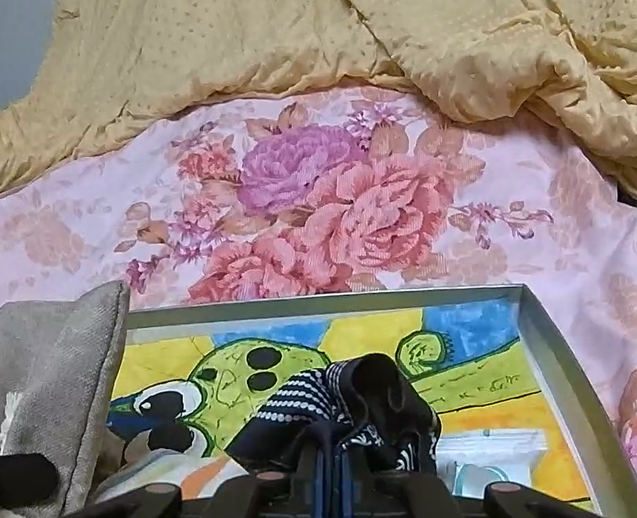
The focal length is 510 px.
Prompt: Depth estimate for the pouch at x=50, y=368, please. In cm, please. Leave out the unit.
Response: 17.7

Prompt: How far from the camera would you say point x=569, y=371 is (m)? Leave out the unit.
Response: 0.261

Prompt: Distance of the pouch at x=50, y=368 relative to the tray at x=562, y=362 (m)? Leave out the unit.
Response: 0.270

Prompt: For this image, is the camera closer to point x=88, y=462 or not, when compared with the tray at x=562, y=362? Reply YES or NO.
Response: YES

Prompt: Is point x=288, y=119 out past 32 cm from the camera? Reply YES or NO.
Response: YES

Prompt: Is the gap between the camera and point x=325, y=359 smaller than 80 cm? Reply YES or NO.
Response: YES

